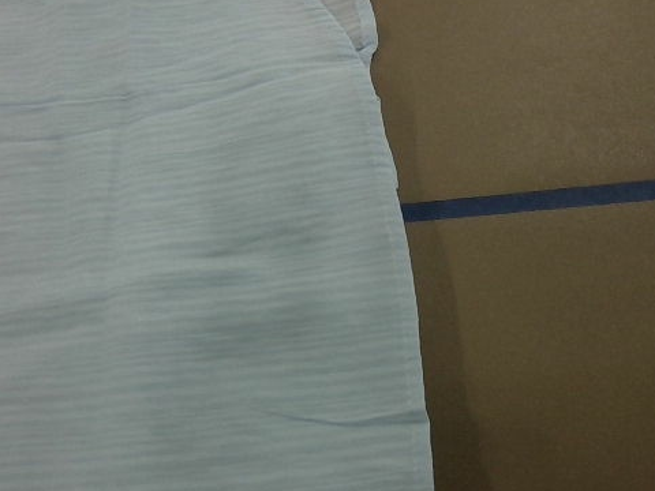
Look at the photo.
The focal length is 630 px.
Range to the spot at pixel (41,377)? No need to be exact. Don't use digits.
Thirty-one centimetres
For this image, determine the depth of the spot at pixel (502,142). No need to be exact. Don't use digits.
Thirty centimetres
Give me the range from the camera to the spot at pixel (431,393). No need to be exact. Don't use digits.
Twenty-six centimetres
Determine whether the spot at pixel (118,203) or the spot at pixel (386,257) is closer to the camera.
The spot at pixel (386,257)
depth from camera for the spot at pixel (195,351)
No need to be exact. Don't use digits.
Twenty-nine centimetres
Depth to the spot at pixel (401,119), please. No need to be exact. Don't use digits.
Thirty-two centimetres
What's the 3D distance the spot at pixel (502,142) to the spot at pixel (401,119)? No need to be exact. Don't use digits.
Five centimetres
